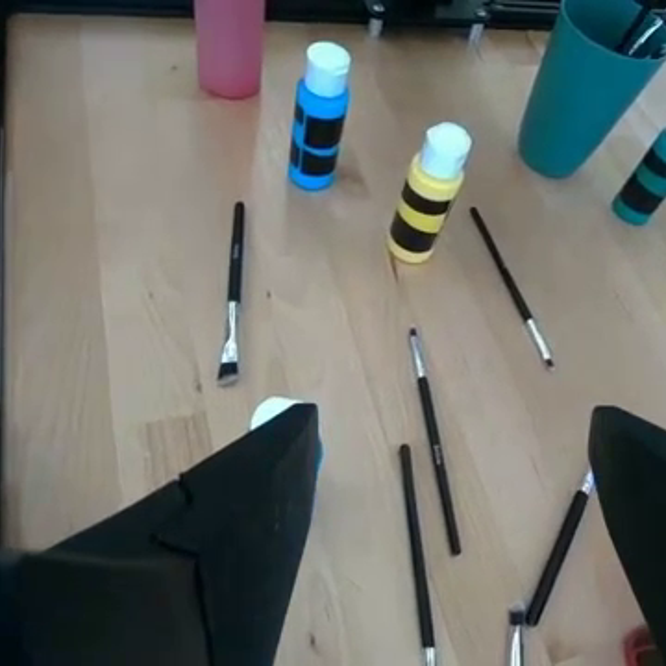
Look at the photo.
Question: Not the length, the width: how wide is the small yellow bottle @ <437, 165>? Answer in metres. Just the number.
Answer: 0.029

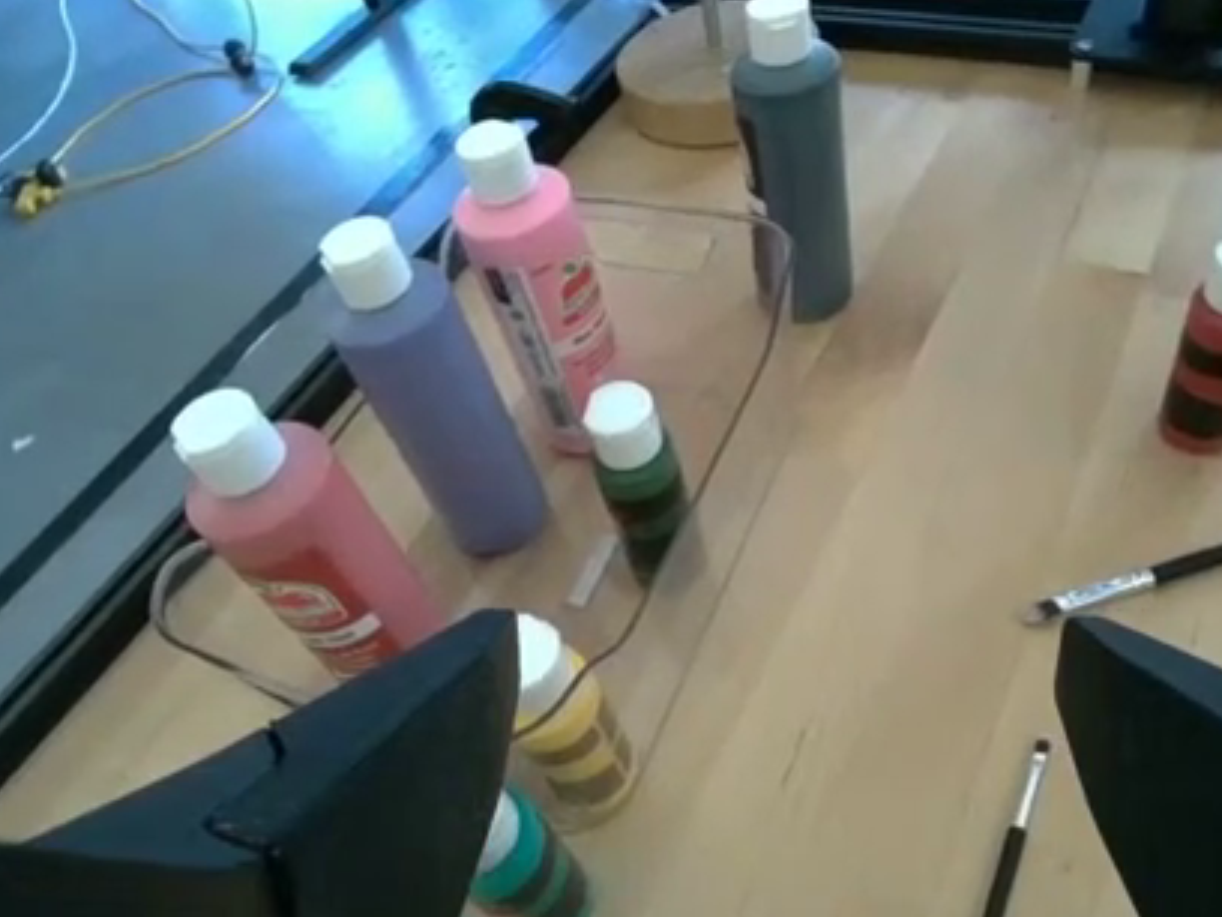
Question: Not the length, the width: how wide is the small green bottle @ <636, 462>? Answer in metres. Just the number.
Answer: 0.030

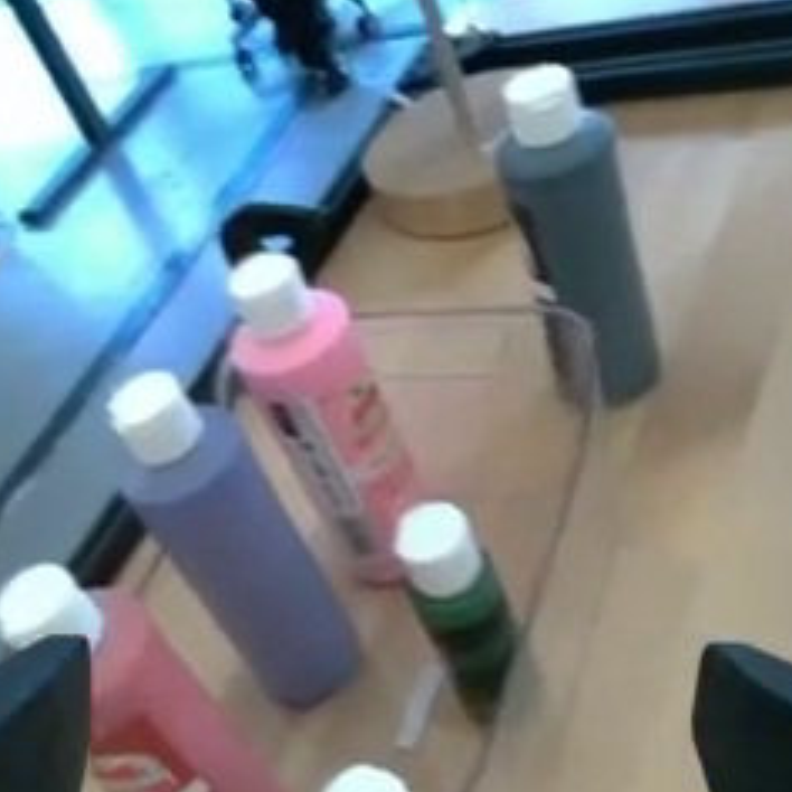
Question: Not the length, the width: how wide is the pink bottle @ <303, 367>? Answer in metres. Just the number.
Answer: 0.043

